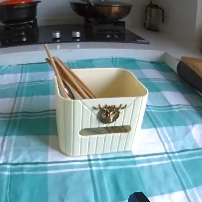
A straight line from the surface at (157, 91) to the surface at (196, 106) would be 0.14 meters long.
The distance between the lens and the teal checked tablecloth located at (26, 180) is 0.33 meters.
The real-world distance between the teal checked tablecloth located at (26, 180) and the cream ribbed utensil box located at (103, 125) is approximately 0.16 meters.
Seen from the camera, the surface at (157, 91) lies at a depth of 0.66 meters.
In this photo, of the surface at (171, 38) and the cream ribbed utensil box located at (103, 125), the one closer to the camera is the cream ribbed utensil box located at (103, 125).
